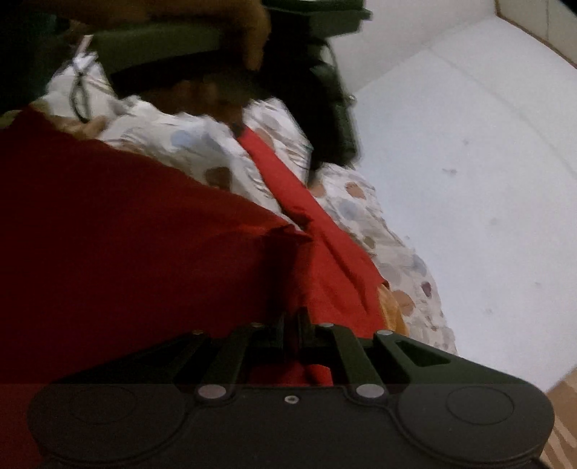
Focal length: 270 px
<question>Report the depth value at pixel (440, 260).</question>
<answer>1.31m</answer>
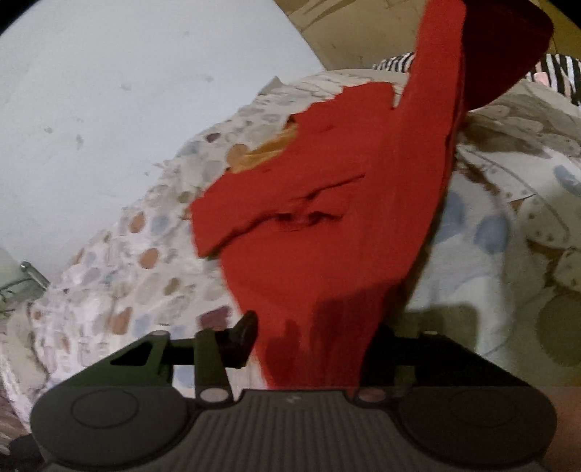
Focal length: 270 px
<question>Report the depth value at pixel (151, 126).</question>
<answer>1.21m</answer>
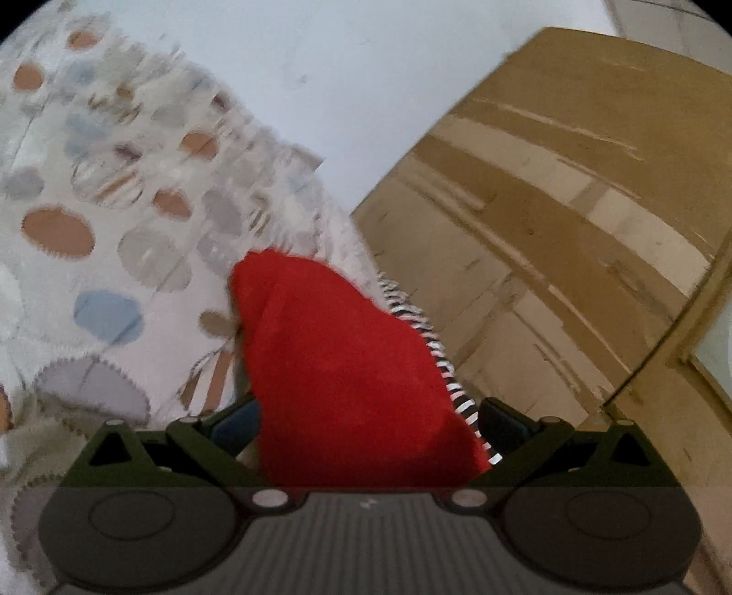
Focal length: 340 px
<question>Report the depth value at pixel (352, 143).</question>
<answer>1.38m</answer>
